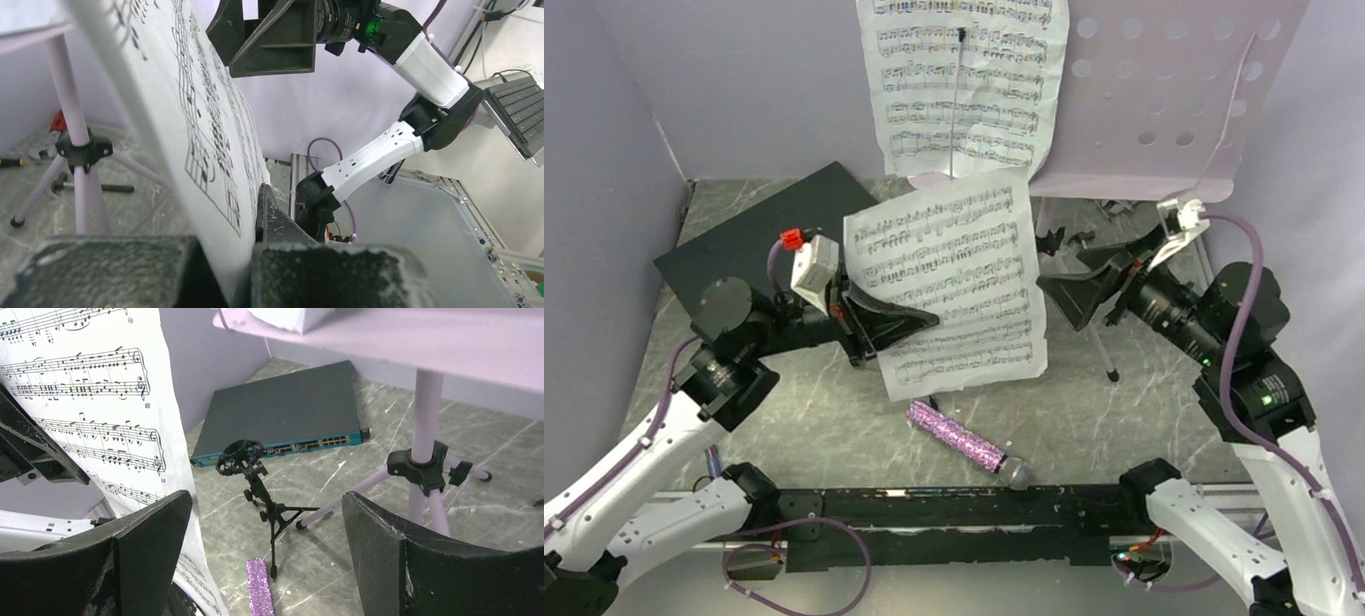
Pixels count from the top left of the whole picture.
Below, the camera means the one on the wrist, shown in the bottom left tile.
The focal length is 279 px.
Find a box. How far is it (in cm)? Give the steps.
Position in the image: (282, 411)
Edges: (200, 433), (356, 401)
Size in the image = sqrt((356 - 200)^2 + (433 - 401)^2) = 159 px
True size ≈ 43.9 cm
Depth = focal length * true size / size in the image = 279 * 43.9 / 159 = 77.0 cm
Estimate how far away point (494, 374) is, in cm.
9.5
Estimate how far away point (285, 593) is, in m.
0.504
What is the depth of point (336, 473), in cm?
63.0
